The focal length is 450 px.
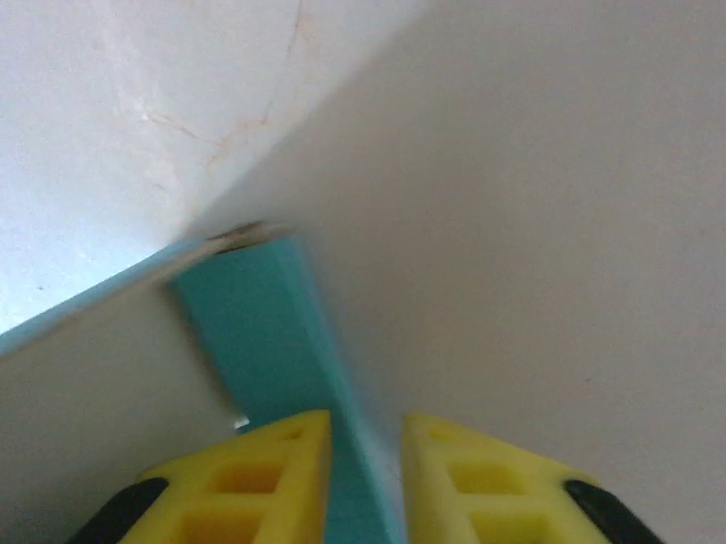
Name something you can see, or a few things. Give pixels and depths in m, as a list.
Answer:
- box (273,329): 0.086 m

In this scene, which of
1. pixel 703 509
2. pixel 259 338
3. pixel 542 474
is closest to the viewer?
pixel 542 474

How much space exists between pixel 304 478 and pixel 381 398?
0.142 feet

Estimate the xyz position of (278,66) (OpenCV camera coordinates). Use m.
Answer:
(-0.014, -0.035, 0.075)

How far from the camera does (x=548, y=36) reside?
70 millimetres

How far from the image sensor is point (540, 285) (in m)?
0.090

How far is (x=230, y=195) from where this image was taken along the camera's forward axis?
0.085 metres

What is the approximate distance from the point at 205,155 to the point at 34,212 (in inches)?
1.54

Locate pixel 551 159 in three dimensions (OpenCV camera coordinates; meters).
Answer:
(0.034, -0.020, 0.079)

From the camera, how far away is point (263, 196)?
0.085 m

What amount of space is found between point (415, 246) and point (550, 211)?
26 millimetres

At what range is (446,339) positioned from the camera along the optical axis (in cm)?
9.7

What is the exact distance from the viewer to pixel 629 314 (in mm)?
92

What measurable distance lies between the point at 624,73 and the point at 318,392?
0.260 ft

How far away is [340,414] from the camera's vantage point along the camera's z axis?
0.092 m

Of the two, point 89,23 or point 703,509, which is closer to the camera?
point 89,23

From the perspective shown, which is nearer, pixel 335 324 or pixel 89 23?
pixel 89 23

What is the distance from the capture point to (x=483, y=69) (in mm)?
73
